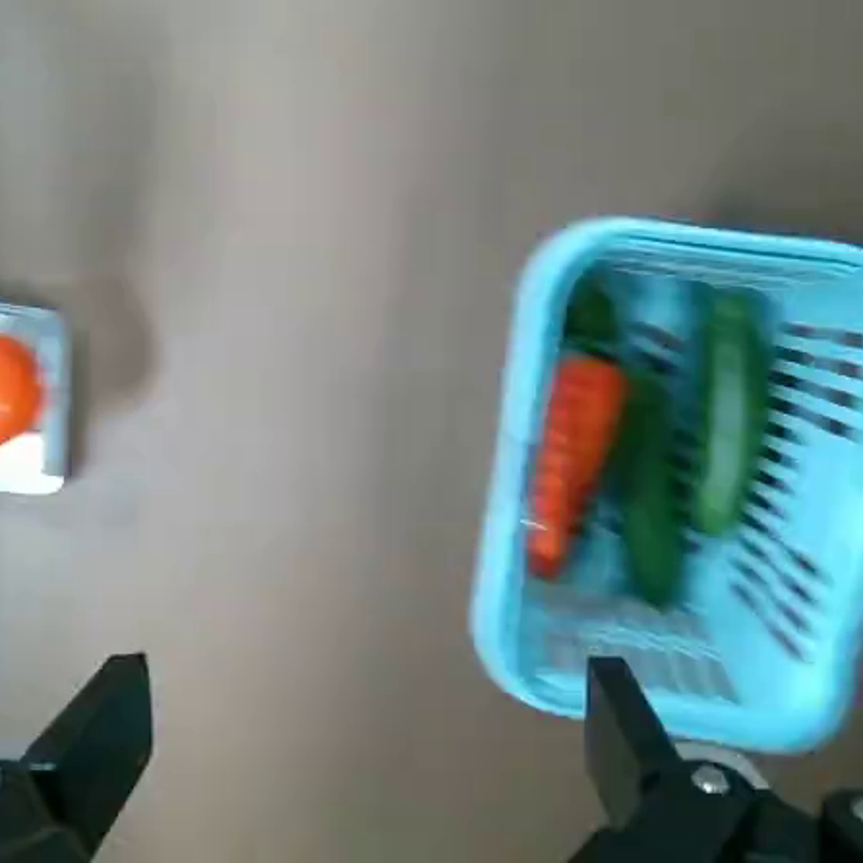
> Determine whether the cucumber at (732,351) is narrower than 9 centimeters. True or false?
true
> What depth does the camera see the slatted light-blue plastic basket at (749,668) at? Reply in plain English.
The slatted light-blue plastic basket at (749,668) lies at roughly 44.9 centimeters from the camera.
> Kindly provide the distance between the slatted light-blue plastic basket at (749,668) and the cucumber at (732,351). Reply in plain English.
The direct distance between the slatted light-blue plastic basket at (749,668) and the cucumber at (732,351) works out to 19.9 centimeters.
